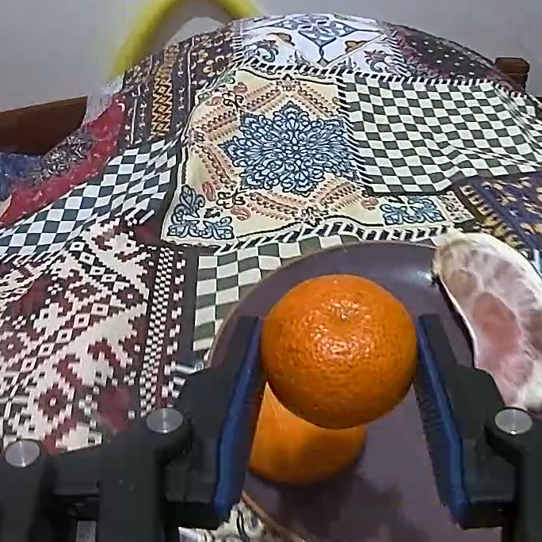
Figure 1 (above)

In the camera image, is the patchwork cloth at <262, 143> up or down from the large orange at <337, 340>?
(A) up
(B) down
A

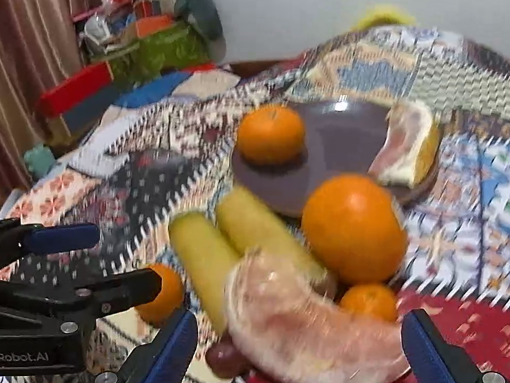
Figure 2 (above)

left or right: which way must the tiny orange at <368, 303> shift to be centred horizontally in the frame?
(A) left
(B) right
A

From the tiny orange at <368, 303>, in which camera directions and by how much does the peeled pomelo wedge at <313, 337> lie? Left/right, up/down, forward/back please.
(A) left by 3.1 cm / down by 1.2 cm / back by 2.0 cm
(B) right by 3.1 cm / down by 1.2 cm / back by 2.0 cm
A

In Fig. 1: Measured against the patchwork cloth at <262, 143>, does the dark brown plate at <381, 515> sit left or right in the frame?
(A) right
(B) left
A

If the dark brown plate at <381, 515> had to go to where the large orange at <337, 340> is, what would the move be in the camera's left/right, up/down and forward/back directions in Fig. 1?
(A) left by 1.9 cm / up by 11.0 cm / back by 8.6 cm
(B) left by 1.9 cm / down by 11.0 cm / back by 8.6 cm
A

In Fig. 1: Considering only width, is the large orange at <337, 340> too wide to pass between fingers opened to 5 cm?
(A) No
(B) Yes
A

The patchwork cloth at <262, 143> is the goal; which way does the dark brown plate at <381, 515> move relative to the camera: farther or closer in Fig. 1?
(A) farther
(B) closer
A

